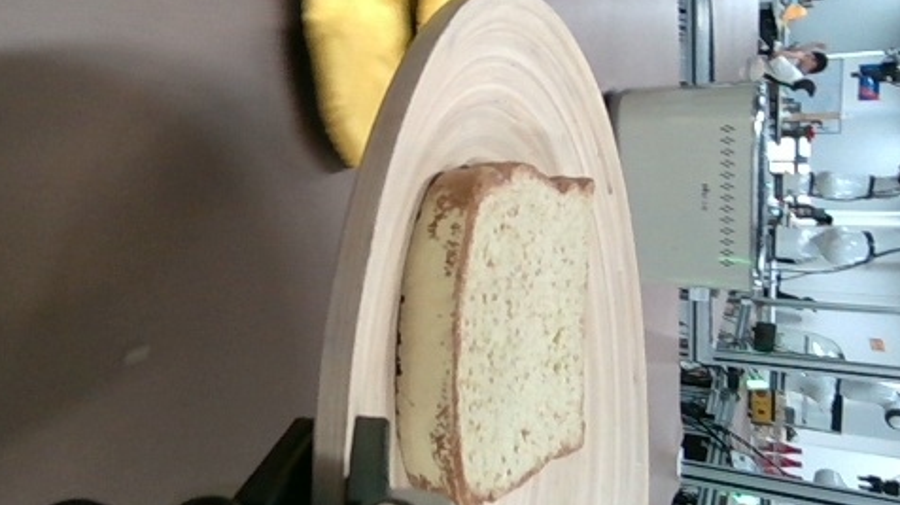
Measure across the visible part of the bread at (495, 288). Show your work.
Actual size: about 9.5 cm
Endpoints: (485, 504), (501, 162)
Size in the image = sqrt((501 - 485)^2 + (504 - 162)^2) = 342 px
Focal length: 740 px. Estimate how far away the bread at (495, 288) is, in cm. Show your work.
Depth = focal length * actual size / size in the image = 740 * 9.5 / 342 = 20.6 cm
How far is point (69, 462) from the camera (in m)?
0.250
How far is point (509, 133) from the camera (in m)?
0.238
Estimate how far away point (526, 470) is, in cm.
22.8
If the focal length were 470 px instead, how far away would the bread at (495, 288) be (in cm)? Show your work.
Depth = focal length * actual size / size in the image = 470 * 9.5 / 342 = 13.1 cm
